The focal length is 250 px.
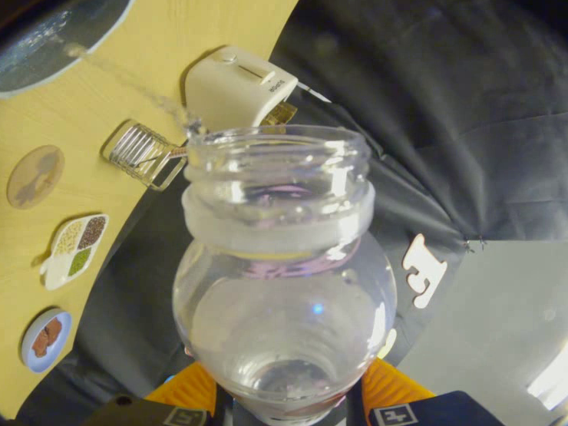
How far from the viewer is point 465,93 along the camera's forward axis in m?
0.556

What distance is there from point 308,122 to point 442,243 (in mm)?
906

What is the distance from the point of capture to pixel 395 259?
0.965 metres

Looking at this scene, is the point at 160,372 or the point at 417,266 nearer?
the point at 160,372

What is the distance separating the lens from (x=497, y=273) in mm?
987

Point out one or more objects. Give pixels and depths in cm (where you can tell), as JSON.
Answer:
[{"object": "ribbed clear cup", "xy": [145, 154]}, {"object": "clear plastic bottle", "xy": [284, 306]}, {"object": "round brown coaster", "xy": [35, 176]}, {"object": "dark round dish", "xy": [57, 37]}, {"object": "little blue-rimmed dish", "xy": [45, 339]}, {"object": "white boxy appliance", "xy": [237, 87], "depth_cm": 33.4}]

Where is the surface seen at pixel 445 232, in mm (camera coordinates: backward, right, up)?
(-1080, 809, -83)

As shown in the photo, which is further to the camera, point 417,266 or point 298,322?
point 417,266

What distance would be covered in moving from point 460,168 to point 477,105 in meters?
0.340

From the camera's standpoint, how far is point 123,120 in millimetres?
294

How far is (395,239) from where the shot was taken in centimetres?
97.4

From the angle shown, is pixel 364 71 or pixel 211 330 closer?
pixel 211 330

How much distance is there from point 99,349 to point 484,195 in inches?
64.47

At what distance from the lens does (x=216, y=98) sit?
13.94 inches

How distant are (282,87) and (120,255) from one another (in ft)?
2.183

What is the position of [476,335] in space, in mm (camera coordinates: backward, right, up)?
(-909, 1056, -720)

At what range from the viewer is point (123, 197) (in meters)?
0.446

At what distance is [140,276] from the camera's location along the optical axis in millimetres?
646
